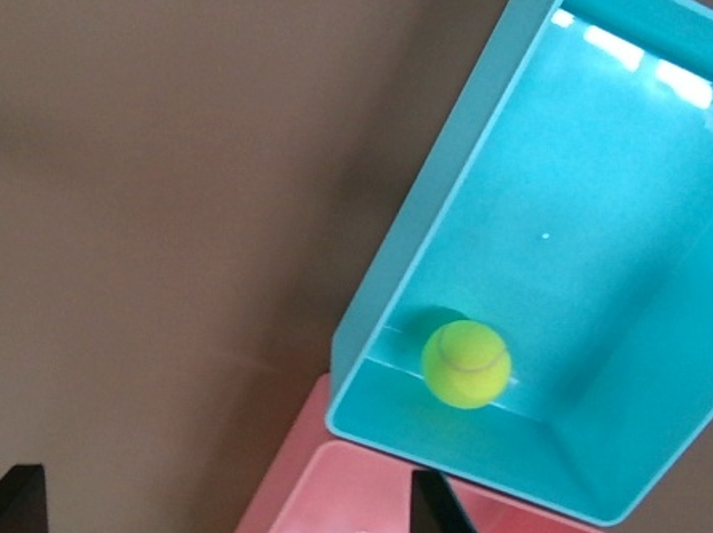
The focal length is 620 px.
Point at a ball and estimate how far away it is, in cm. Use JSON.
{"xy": [467, 365], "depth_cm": 45.2}
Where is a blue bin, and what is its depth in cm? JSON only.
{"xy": [407, 247], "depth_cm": 39.0}
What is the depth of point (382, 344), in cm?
51.5
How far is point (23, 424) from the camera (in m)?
0.548
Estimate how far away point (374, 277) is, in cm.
44.2
